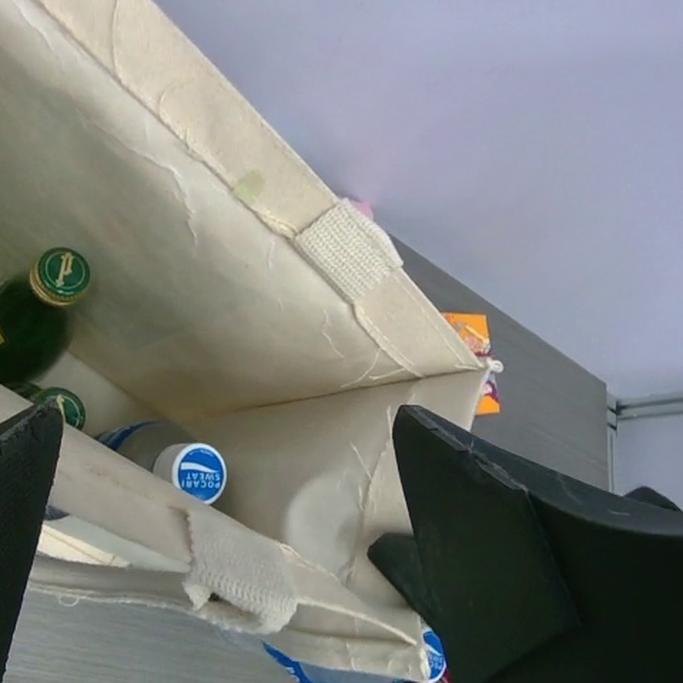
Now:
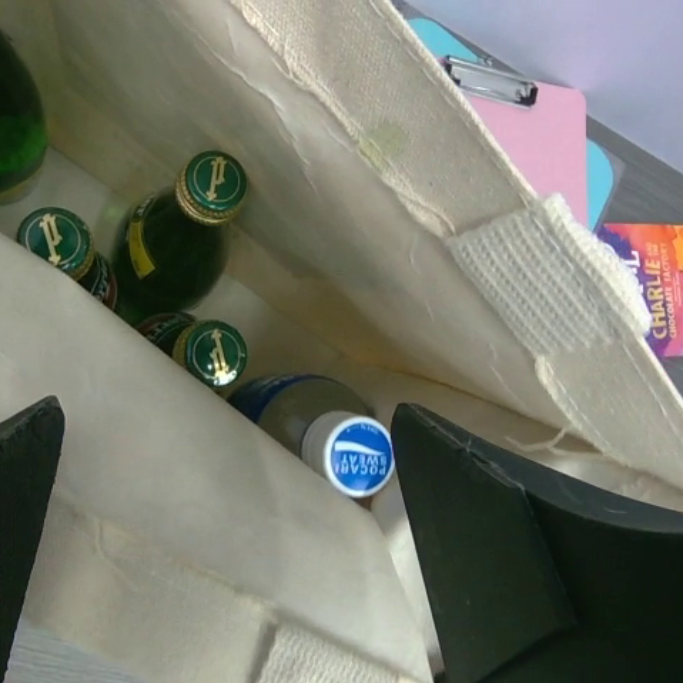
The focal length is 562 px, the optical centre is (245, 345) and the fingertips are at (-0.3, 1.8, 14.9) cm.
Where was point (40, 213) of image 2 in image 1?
out of view
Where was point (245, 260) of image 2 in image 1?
[86, 342]
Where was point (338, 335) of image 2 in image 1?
[169, 399]
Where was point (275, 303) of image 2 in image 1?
[116, 376]
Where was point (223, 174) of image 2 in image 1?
[70, 267]
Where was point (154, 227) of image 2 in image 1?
[6, 305]
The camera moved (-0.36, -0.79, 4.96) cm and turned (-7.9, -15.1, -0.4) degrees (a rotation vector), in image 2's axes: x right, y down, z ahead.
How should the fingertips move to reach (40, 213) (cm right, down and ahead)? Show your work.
Match in image 1: out of view, so can't triangulate
Depth by eye: about 20.2 cm
Right of the camera = (x - centre x) * depth / focal length = (40 - 245) * 20.2 / 562 = -7.4 cm
Down from the camera = (y - centre y) * depth / focal length = (213 - 345) * 20.2 / 562 = -4.7 cm
From the fingertips = (right, down, depth) - fingertips = (-7.4, -4.7, 20.2) - (-0.3, 1.8, 14.9) = (-7.1, -6.5, 5.3) cm
Between the fingers? no
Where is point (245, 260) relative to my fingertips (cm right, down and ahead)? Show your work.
Match in image 1: (86, 342)
Lens distortion: small
With the camera's turn undone = (86, 342) rotated by (7.9, 15.1, 0.4) degrees = (238, 265)
Parallax in x = 238 - 245 = -7 px, too small to triangulate
Depth by eye: about 36.6 cm
Right of the camera = (x - centre x) * depth / focal length = (245 - 245) * 36.6 / 562 = 0.0 cm
Down from the camera = (y - centre y) * depth / focal length = (260 - 345) * 36.6 / 562 = -5.5 cm
From the fingertips = (right, down, depth) - fingertips = (0.0, -5.5, 36.6) - (-0.3, 1.8, 14.9) = (0.3, -7.3, 21.7) cm
Between the fingers? no
